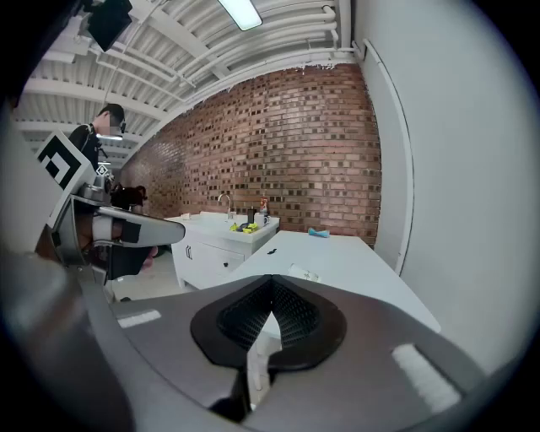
Q1. I need to know: is the spot at (267, 132) nearer the camera than the spot at (153, 187) is? Answer yes or no.
A1. yes

Q2. I need to know: is the spot at (172, 231) nearer the camera than the spot at (191, 232) is? Answer yes or no.
A2. yes

Q3. I need to know: is the spot at (379, 166) nearer the camera than the spot at (317, 271) is? Answer yes or no.
A3. no

Q4. Give me the range from the camera to the spot at (375, 192).
A4. Relative to the camera, the spot at (375, 192) sits at a depth of 83.1 cm.

